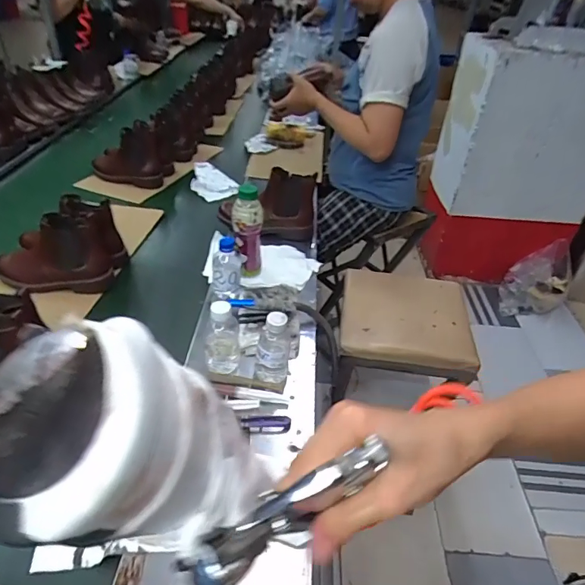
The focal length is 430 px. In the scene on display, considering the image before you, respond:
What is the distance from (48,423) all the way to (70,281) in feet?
2.91

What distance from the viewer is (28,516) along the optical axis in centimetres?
14.7

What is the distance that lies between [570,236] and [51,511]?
8.604 feet

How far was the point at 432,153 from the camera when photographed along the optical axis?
2.73 metres

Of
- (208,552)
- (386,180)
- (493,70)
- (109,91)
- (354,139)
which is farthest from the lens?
(109,91)

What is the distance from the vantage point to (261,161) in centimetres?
168.4

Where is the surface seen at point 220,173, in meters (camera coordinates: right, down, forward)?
(-0.237, -0.392, 1.437)

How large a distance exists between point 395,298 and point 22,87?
1672 millimetres

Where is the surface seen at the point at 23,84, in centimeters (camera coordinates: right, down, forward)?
(-105.0, -81.1, 169.3)

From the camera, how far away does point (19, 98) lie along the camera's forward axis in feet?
5.43

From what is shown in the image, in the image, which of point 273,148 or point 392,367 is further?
point 273,148

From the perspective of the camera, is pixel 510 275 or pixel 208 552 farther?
pixel 510 275

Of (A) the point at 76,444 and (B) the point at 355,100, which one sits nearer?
(A) the point at 76,444

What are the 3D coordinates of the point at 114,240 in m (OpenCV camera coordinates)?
(-0.410, -0.119, 0.997)

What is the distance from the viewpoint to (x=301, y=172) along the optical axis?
5.874 feet

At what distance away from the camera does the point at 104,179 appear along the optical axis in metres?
1.40

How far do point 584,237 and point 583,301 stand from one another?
353mm

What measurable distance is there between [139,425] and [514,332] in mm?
2442

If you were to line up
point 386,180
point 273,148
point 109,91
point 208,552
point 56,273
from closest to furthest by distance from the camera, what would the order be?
1. point 208,552
2. point 56,273
3. point 386,180
4. point 273,148
5. point 109,91

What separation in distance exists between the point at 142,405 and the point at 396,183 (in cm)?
128.5

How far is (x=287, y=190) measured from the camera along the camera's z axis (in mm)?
1060

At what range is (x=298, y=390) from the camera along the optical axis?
742 mm

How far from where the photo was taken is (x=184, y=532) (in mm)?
211
